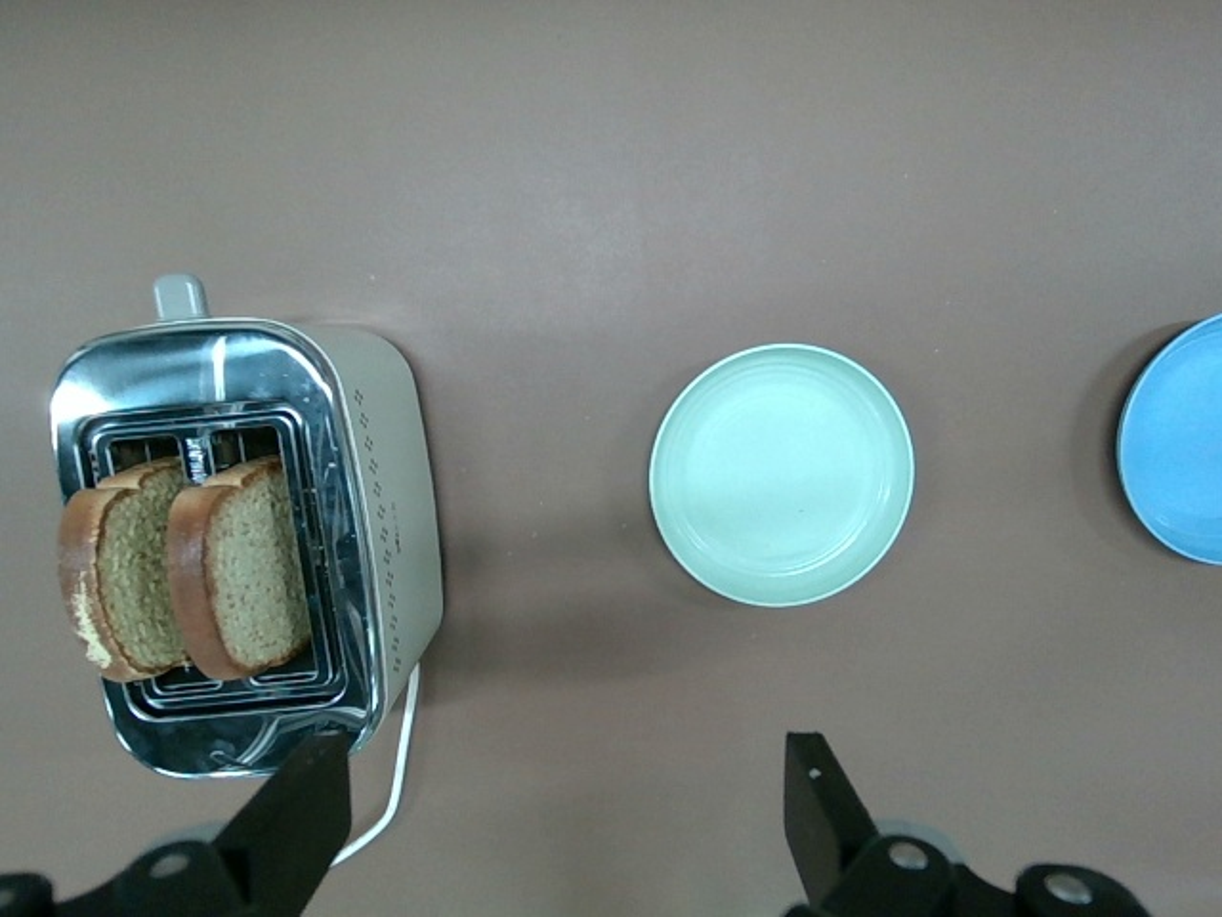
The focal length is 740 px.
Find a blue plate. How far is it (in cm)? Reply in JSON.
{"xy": [1169, 444], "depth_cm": 57.1}
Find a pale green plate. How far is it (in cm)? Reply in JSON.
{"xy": [783, 469], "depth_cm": 56.8}
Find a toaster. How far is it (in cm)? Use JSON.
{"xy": [218, 392], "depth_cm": 37.4}
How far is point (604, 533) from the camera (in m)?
0.58
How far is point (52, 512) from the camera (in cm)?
56.4
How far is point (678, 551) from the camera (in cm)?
55.9
